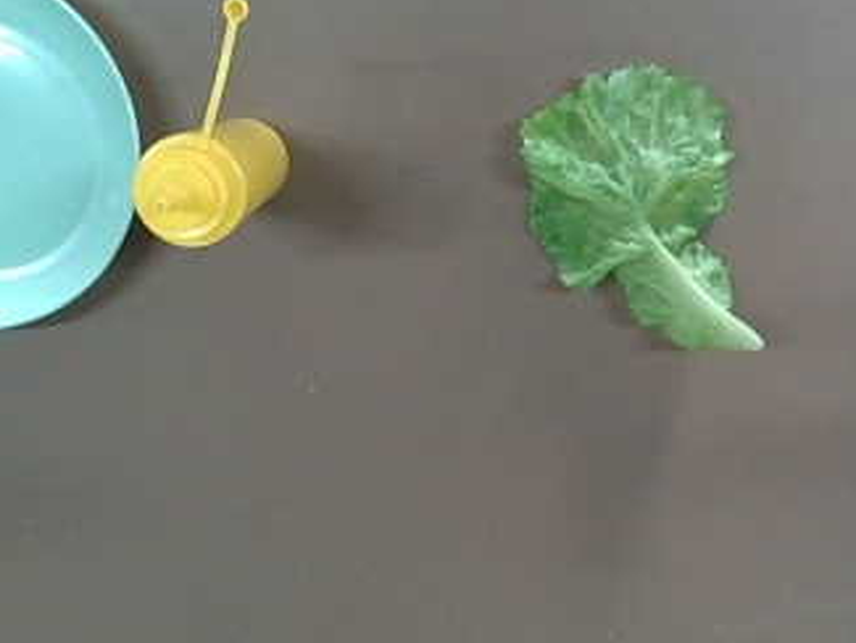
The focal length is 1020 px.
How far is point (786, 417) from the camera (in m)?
0.600
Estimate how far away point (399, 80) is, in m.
0.555
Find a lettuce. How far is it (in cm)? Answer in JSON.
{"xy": [628, 151], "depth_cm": 54.8}
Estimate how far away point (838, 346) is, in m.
0.590
